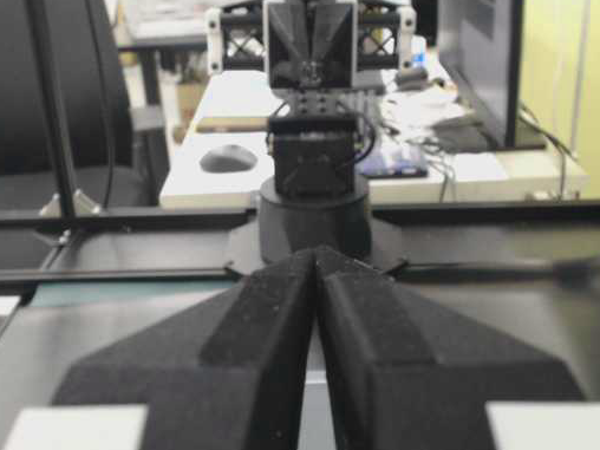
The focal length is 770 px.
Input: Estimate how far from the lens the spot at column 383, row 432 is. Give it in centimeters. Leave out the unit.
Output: 7.8
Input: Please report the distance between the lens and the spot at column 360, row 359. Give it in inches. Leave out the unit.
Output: 3.6
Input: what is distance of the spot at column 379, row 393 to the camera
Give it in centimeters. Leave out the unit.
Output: 8.0
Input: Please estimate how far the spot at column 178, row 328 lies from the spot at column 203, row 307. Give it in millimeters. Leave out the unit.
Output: 11
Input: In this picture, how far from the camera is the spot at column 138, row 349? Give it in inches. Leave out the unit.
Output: 3.6
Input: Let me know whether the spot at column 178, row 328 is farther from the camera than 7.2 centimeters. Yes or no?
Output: Yes
